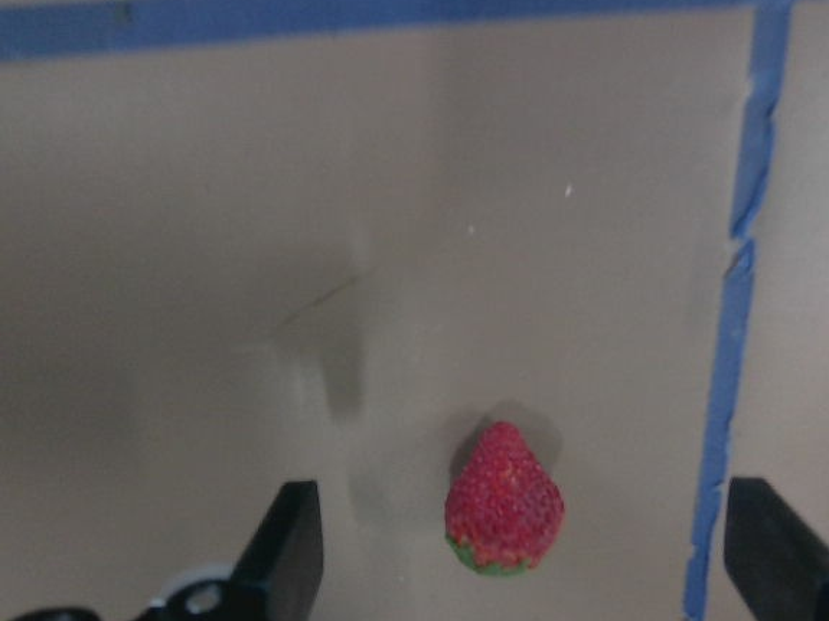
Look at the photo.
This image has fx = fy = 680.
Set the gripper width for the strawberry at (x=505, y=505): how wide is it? 2.9 centimetres
